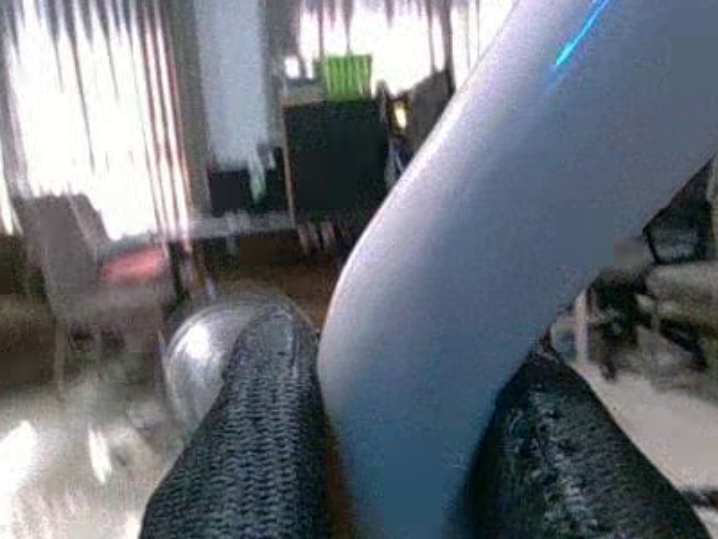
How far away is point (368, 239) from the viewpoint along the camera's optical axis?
0.082 metres

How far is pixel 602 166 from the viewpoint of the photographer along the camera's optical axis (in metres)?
0.072

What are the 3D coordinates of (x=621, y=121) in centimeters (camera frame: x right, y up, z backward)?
(2.5, 1.4, -7.1)

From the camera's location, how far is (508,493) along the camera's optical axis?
7.0 centimetres

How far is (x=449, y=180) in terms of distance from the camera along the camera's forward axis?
0.244ft

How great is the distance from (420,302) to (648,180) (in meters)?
0.025

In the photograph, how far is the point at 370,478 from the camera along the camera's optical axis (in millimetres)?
79

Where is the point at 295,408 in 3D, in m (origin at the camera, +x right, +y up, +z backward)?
(-0.007, -0.015, -0.076)

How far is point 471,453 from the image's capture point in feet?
0.253

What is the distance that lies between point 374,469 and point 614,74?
4.7cm

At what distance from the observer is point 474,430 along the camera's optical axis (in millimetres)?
76

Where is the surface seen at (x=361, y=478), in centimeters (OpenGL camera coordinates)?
(0.0, -2.3, -7.9)

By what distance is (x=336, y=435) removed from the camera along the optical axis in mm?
79

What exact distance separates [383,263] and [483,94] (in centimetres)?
2.0

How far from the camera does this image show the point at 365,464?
7.9cm

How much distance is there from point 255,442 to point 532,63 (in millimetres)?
45

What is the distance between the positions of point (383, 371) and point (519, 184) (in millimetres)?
23
